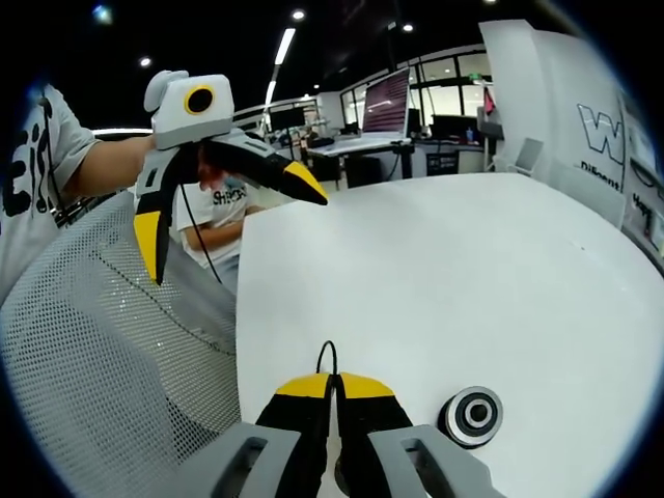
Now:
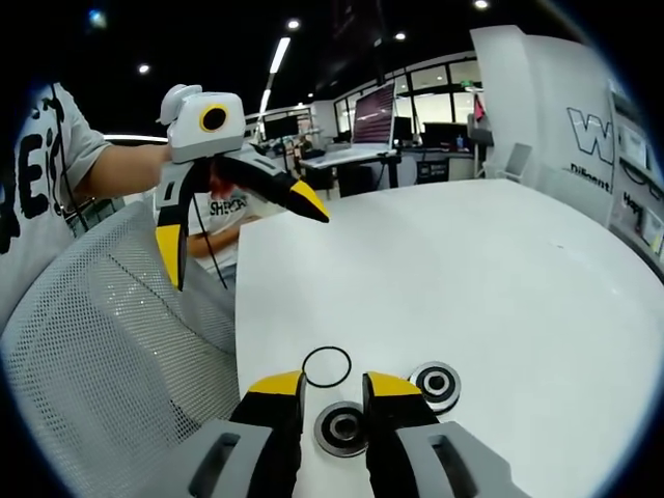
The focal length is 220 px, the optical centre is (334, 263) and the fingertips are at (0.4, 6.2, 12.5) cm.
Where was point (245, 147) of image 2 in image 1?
[234, 131]
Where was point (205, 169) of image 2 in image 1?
[193, 156]
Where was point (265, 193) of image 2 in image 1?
[257, 177]
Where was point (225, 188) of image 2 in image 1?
[215, 175]
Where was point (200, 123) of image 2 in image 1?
[185, 106]
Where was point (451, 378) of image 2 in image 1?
[494, 406]
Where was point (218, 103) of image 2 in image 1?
[204, 83]
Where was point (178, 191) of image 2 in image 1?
[161, 177]
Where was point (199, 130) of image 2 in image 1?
[184, 113]
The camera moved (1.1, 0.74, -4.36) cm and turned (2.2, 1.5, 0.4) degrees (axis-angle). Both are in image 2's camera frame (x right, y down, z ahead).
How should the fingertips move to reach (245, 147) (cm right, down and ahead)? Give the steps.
In image 1: (234, 131)
Lens distortion: too large to triangulate
Estimated depth ~ 19.6 cm
Right of the camera ~ -9.4 cm
Down from the camera ~ -12.3 cm
Offset = (right, down, depth) - fingertips = (-9.4, -12.3, 19.6) - (0.4, 6.2, 12.5) = (-9.8, -18.5, 7.1) cm
Would closing now pinch that exact spot? no
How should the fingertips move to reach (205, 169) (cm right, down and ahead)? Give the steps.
In image 1: (193, 156)
Lens distortion: too large to triangulate
Estimated depth ~ 18.9 cm
Right of the camera ~ -13.6 cm
Down from the camera ~ -10.0 cm
Offset = (right, down, depth) - fingertips = (-13.6, -10.0, 18.9) - (0.4, 6.2, 12.5) = (-14.0, -16.2, 6.4) cm
Would closing now pinch that exact spot? no
